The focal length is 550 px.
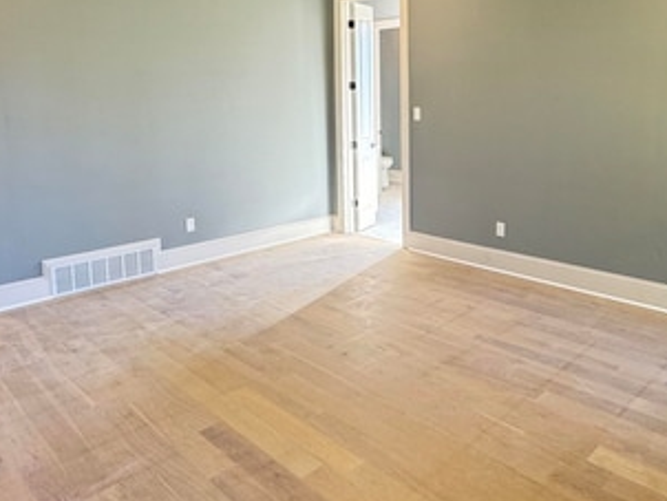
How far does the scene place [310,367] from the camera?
3.05 meters

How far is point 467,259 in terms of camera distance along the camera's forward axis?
4.61m

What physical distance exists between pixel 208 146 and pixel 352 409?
114 inches

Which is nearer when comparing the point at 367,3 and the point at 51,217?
the point at 51,217

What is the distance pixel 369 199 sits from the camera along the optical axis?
19.3 ft

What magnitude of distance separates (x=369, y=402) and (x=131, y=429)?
1.04 m

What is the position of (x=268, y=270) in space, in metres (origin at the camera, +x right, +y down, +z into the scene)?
(-0.51, 0.11, 4.66)

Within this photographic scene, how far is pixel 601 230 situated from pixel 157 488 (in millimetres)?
3030

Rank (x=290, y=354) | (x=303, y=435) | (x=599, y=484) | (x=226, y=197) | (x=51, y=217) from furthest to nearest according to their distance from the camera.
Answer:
(x=226, y=197), (x=51, y=217), (x=290, y=354), (x=303, y=435), (x=599, y=484)

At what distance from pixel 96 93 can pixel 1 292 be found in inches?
58.5

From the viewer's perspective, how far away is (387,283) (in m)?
4.24

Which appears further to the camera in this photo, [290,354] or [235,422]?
[290,354]

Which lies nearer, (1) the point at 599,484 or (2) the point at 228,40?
(1) the point at 599,484

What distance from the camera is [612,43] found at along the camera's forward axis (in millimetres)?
3319

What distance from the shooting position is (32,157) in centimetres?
391

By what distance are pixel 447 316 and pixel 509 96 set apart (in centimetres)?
175

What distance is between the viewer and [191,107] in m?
4.58

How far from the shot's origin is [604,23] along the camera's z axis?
3.33m

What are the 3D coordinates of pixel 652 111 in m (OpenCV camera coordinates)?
(2.05, -0.90, 3.25)

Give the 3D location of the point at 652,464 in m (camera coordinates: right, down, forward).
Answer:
(1.25, 0.81, 2.18)

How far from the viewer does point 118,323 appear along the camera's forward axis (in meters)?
3.74

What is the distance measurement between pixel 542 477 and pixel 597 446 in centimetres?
33

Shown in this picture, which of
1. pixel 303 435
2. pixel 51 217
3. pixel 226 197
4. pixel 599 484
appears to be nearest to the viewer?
pixel 599 484
